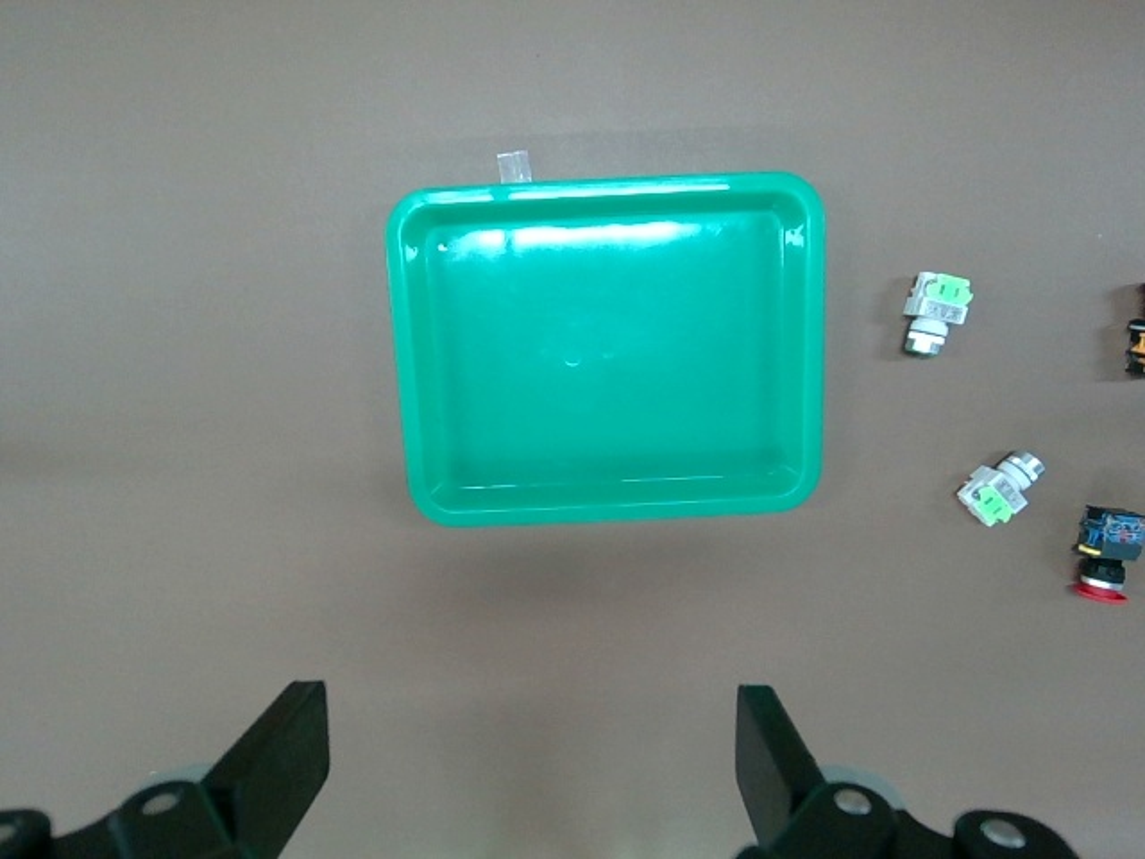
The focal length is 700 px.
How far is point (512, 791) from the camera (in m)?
0.67
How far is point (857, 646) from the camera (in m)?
0.63
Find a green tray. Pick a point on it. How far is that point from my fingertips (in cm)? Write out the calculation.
Where the fingertips would meet: at (534, 699), depth: about 16.4 cm
Green tray: at (610, 339), depth: about 57.4 cm
Ahead = object depth - fingertip depth = 57.4 - 16.4 = 41.0 cm
Right of the fingertips: about 3.7 cm
Down from the fingertips: about -14.3 cm
Total distance = sqrt(ahead^2 + right^2 + down^2) = sqrt(41.0^2 + 3.7^2 + (-14.3)^2) = 43.6 cm
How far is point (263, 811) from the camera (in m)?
0.12
